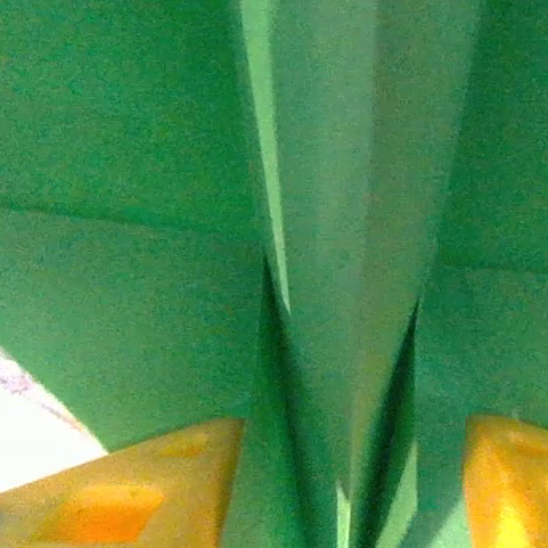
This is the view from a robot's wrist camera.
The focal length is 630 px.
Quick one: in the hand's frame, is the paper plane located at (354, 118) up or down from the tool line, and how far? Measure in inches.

1.9 in up

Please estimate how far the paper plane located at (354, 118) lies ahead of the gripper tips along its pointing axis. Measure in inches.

0.3 in

